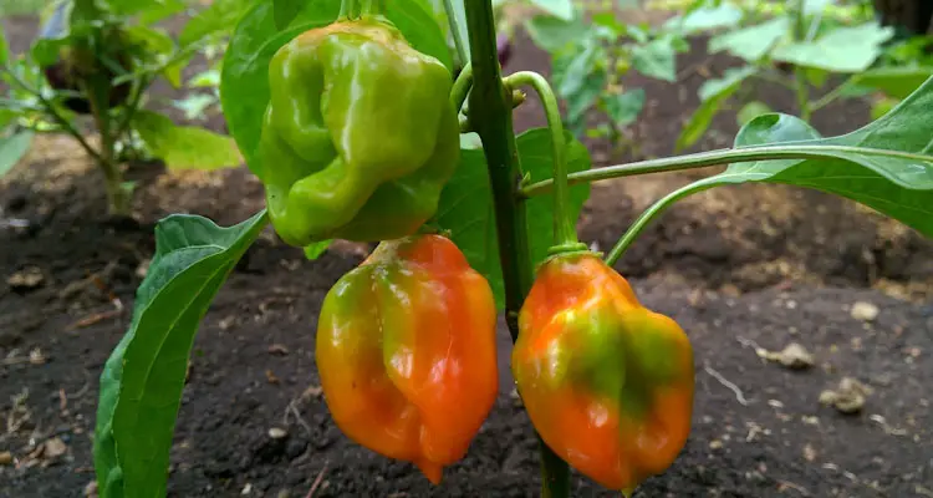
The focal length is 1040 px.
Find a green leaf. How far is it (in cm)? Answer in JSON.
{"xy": [480, 213], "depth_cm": 27.5}
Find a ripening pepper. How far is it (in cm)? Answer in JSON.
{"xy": [411, 352], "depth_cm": 21.3}
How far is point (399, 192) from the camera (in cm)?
20.0
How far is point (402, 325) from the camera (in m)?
0.215
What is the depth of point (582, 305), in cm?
20.9
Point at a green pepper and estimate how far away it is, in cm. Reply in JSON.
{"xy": [356, 133], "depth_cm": 18.8}
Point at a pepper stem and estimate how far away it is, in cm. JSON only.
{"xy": [559, 161], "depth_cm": 21.6}
